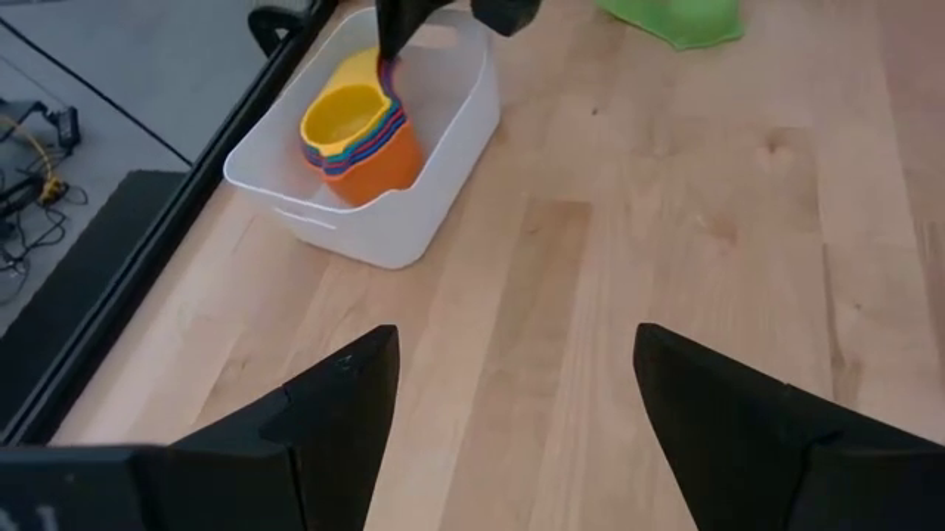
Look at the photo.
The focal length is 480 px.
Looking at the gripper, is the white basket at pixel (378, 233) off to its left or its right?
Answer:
Left.
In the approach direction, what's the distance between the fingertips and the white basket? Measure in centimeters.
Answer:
20.5 cm.
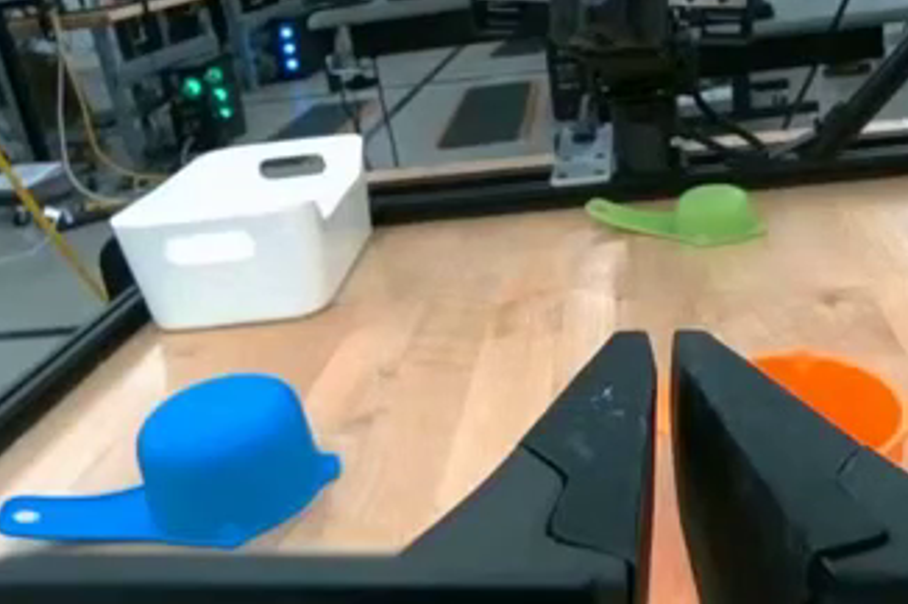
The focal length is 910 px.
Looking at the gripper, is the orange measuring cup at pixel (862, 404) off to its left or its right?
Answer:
Right.
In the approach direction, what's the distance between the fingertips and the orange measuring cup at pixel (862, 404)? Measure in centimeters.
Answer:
21.1 cm.
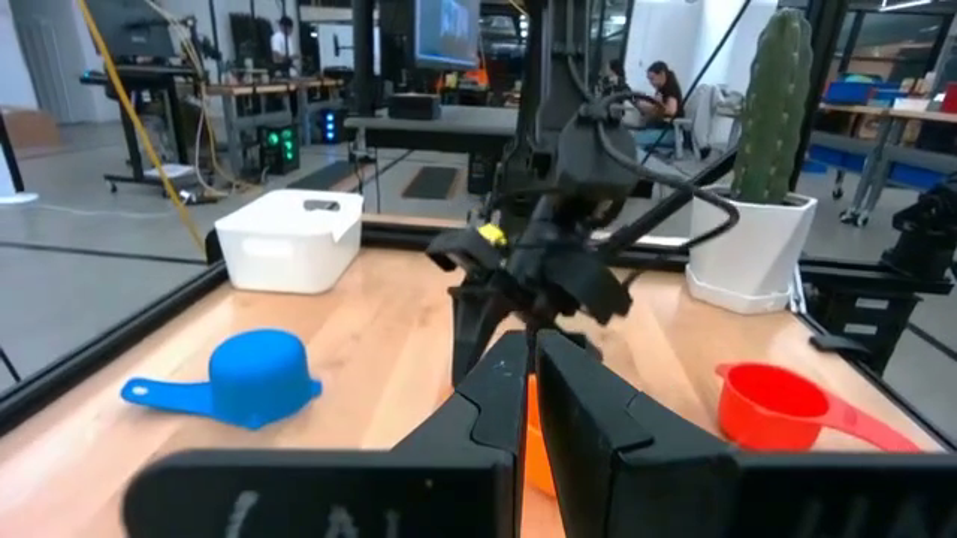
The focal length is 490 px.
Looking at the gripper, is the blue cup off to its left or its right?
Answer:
Left.
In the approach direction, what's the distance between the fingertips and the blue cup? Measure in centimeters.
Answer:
21.6 cm.
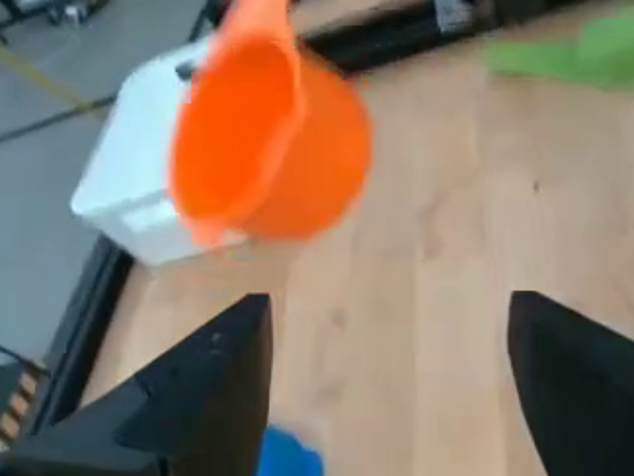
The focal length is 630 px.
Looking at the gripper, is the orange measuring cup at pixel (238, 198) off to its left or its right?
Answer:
Left.
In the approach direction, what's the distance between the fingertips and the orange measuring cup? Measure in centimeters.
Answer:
14.0 cm.
